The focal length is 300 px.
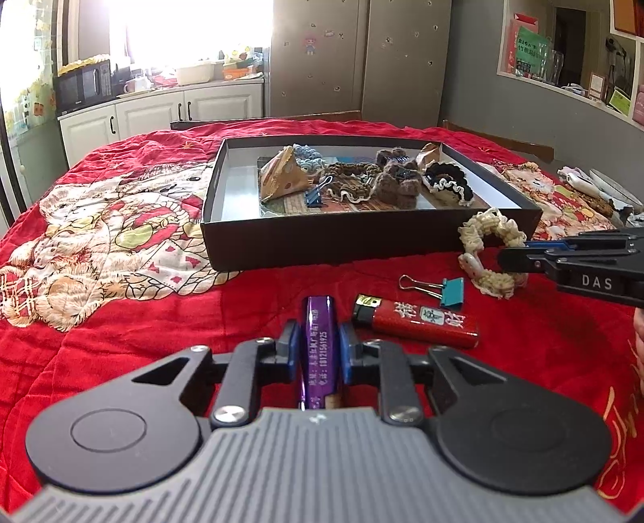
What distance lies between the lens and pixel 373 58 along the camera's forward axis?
1203 mm

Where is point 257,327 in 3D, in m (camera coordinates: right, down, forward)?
(-0.037, 0.043, 0.175)

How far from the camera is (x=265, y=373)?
93 millimetres

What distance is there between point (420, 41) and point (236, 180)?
1447 millimetres

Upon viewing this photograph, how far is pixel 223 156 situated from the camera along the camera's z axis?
329 mm

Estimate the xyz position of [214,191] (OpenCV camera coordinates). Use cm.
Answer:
(-9.4, -5.8, 25.5)

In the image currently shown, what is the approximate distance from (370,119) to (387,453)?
154.3cm

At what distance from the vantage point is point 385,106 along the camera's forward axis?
136.0 cm

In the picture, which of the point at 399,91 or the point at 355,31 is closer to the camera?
the point at 355,31

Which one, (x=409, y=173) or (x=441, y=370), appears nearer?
(x=441, y=370)

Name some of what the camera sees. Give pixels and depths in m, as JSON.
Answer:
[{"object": "teal binder clip", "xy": [451, 292], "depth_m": 0.198}, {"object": "scrunchie", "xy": [491, 225], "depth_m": 0.217}, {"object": "red lighter", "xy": [419, 324], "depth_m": 0.169}, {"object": "purple lighter", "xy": [318, 314], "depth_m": 0.136}, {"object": "shallow black box", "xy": [362, 241], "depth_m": 0.221}]

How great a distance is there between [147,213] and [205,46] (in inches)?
79.23

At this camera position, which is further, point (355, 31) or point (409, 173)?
point (355, 31)

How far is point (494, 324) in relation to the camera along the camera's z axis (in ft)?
0.595

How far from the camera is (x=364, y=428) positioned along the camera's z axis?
2.20 inches

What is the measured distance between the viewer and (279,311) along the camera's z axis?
187mm

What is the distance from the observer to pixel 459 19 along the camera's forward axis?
3.625 ft

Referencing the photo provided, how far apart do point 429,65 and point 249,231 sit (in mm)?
1575
